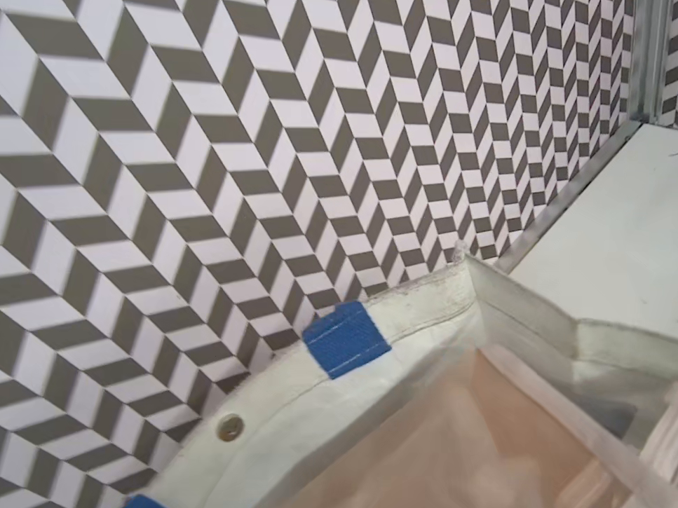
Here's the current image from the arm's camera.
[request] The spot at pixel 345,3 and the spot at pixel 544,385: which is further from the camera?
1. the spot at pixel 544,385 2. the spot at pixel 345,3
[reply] 2.
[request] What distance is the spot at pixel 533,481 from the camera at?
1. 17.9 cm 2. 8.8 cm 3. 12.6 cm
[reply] 1.
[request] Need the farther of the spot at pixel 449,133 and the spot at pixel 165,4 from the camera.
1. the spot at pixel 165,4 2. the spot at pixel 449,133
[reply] 2.
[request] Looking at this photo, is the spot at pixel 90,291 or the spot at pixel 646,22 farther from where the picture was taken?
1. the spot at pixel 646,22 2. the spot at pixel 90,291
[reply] 1.
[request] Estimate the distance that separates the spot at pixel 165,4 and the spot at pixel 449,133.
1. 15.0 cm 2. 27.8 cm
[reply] 2.
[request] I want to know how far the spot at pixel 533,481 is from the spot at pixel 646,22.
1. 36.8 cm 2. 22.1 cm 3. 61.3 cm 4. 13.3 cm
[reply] 3.
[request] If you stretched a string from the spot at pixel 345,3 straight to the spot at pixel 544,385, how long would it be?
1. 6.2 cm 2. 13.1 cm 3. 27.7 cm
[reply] 3.
